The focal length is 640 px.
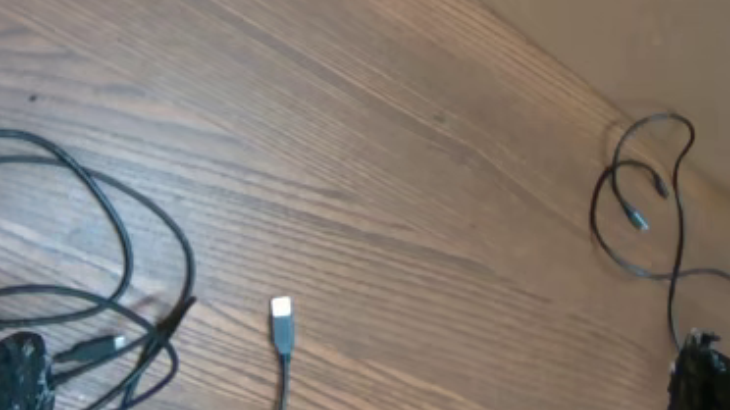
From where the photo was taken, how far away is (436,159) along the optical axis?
59.9 centimetres

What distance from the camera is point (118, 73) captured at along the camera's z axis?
17.52 inches

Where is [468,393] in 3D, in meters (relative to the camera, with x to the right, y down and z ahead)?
(0.094, 0.171, 0.598)

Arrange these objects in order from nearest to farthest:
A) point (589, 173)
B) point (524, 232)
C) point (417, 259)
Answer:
1. point (417, 259)
2. point (524, 232)
3. point (589, 173)

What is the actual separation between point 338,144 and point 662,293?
0.476 metres

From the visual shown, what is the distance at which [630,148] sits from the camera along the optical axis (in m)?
0.770

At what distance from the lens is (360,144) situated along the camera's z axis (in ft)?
1.816

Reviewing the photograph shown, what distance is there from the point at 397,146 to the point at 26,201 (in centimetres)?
30.1

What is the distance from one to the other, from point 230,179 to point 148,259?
0.084 metres

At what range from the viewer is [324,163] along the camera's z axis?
532 millimetres

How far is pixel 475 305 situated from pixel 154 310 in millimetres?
298

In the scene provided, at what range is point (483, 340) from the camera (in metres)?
0.613

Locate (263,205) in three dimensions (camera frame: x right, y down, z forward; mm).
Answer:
(-78, -1, 500)

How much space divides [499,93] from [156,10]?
0.352 m

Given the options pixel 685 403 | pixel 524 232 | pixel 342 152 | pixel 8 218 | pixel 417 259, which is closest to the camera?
pixel 685 403

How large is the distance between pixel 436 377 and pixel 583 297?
0.708 ft

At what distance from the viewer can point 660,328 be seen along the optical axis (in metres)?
0.768

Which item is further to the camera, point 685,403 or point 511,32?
point 511,32

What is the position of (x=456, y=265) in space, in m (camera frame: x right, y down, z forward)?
(0.085, 0.056, 0.602)

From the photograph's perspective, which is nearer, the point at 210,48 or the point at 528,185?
the point at 210,48

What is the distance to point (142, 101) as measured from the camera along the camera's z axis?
1.488 feet

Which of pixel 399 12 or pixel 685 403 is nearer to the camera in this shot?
pixel 685 403

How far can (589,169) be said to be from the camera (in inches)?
28.38
